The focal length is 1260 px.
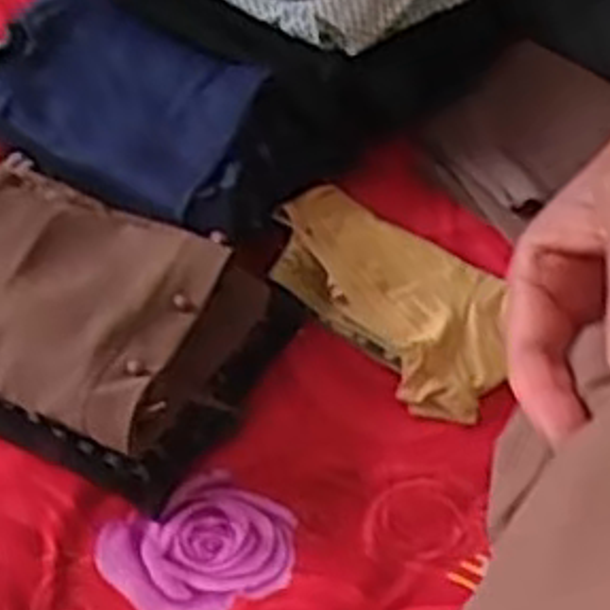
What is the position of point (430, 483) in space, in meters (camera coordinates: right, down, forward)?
(0.094, 0.133, 0.933)

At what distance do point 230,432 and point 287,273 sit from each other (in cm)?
13.7

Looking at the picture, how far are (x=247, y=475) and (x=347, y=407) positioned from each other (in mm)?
94

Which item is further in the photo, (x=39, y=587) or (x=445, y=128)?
(x=445, y=128)

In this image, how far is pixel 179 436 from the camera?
0.930 m

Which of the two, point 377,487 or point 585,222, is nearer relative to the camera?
point 585,222

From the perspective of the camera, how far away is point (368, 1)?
102.9cm

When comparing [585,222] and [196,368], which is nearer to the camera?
[585,222]

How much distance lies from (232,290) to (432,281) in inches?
6.35

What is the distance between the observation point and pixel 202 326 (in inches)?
37.34

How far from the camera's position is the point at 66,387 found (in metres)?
0.870

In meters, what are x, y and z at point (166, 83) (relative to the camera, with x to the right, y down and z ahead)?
(-0.112, -0.179, 1.062)

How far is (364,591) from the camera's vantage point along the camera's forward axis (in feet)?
2.915

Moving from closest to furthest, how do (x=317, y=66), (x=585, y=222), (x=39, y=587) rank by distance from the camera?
(x=585, y=222) < (x=39, y=587) < (x=317, y=66)

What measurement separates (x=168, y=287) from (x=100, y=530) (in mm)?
183

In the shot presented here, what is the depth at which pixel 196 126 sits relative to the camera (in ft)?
3.493

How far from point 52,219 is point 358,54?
27.4 cm

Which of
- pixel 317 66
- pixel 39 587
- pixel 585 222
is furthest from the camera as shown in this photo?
pixel 317 66

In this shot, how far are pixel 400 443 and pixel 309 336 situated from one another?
0.120 m

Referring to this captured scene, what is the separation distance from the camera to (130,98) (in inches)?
41.71

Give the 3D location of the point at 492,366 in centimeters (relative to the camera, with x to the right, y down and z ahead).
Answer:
(14.4, 4.7, 96.4)

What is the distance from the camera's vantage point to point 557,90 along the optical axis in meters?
1.070

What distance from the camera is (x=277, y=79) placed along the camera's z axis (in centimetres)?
102.8
